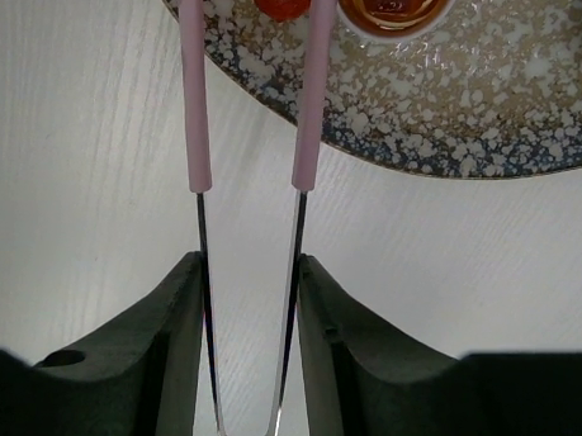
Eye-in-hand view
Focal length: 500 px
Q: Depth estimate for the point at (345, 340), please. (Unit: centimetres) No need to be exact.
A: 9
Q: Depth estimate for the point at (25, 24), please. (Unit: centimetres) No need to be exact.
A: 19
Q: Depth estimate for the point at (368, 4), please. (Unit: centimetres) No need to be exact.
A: 16
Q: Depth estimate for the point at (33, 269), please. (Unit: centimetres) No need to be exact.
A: 25
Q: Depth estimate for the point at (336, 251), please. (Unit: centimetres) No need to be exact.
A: 24
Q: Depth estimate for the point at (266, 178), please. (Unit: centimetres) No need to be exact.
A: 22
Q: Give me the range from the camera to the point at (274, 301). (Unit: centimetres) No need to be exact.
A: 26
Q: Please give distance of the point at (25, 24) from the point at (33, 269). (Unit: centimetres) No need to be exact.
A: 12
